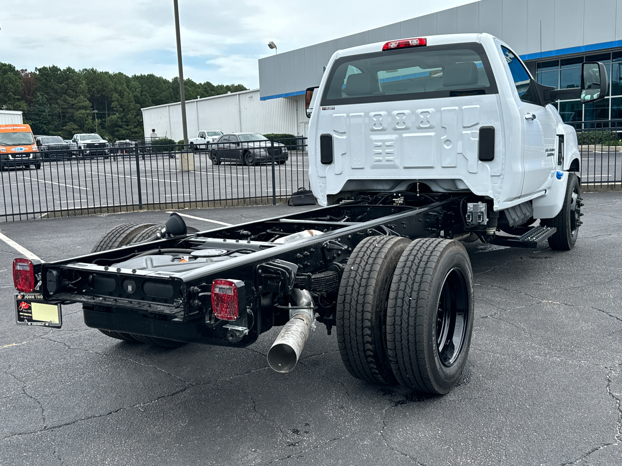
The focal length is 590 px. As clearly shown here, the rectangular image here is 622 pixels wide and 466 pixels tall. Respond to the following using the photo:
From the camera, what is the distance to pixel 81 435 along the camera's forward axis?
306cm

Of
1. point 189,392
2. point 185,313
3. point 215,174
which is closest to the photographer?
point 185,313

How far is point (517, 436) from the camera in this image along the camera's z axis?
116 inches

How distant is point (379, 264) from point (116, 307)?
4.76 ft

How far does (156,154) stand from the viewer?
516 inches

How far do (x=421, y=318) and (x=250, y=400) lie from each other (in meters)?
1.12

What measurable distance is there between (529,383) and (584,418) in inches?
18.5

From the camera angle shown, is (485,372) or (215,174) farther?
(215,174)

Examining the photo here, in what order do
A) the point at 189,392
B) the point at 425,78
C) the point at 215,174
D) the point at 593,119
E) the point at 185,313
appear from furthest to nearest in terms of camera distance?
the point at 593,119, the point at 215,174, the point at 425,78, the point at 189,392, the point at 185,313

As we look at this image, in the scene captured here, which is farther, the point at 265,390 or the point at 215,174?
the point at 215,174

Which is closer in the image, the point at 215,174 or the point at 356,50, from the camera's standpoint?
the point at 356,50

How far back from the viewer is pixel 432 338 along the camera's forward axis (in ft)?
10.5

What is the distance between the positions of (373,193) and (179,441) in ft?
11.8

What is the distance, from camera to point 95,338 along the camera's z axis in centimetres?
459

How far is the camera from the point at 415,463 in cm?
273

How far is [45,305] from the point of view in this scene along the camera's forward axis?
3199mm

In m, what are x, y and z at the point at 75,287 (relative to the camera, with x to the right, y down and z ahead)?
(-1.30, 0.30, 3.25)

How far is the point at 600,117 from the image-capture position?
27797 millimetres

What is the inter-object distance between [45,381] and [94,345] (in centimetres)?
67

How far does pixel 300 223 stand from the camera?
4.70 metres

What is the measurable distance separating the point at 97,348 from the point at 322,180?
2671 mm

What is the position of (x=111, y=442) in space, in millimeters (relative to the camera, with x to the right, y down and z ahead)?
(-1016, 1070, 2996)

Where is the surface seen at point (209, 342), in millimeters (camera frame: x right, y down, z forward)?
(-517, 560, 2996)
